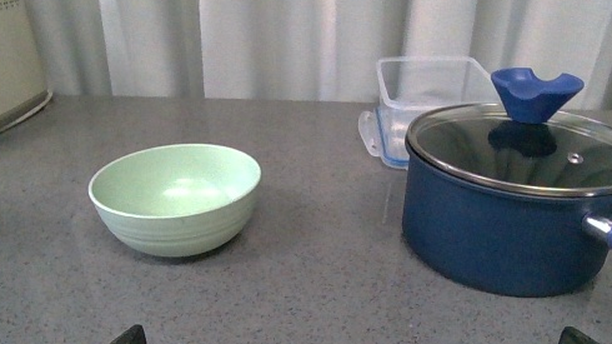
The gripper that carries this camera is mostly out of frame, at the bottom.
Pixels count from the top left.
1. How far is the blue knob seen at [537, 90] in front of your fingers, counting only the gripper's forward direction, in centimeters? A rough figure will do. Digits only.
26
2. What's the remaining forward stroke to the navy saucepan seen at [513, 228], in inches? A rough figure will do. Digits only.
8
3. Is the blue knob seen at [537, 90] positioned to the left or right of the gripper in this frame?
right
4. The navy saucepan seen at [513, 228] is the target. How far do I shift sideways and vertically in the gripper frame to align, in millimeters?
129 right, then 92 down
